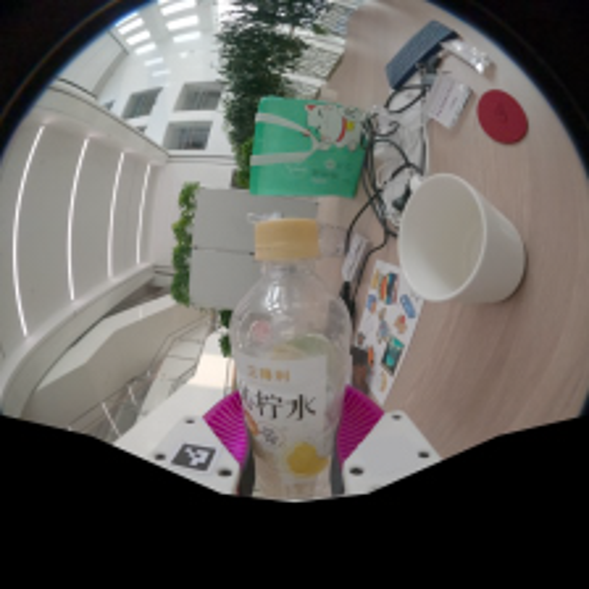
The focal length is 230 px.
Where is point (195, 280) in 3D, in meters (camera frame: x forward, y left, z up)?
(2.858, 1.310, 0.179)

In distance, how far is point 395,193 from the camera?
325 mm

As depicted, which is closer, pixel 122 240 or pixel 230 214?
pixel 230 214

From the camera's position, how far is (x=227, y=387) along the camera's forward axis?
4028 millimetres

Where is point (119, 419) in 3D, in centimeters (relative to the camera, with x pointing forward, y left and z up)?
(417.2, 492.2, -353.9)

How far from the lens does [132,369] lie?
5.231 metres

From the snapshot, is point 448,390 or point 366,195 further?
point 366,195

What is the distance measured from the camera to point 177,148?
670.5 cm

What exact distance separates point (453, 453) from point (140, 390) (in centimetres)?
701.3

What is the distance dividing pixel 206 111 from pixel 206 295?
7726 millimetres

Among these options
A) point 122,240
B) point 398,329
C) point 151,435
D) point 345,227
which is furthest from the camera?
point 122,240

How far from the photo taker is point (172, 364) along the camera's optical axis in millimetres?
4934

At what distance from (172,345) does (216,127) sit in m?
7.580

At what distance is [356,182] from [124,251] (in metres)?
8.621

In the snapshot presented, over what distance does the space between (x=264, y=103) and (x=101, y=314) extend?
7454 millimetres

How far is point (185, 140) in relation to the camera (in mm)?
6625

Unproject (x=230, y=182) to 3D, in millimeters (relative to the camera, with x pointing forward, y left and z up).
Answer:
(7623, 2402, 4115)

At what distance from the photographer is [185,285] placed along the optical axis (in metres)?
2.915

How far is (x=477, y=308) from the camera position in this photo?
17.8 centimetres

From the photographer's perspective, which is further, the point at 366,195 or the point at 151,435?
the point at 151,435

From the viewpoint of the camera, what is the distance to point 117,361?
4646mm

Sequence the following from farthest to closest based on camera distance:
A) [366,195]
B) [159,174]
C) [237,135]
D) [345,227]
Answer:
[159,174] → [237,135] → [345,227] → [366,195]

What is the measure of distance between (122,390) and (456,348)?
7.474 m
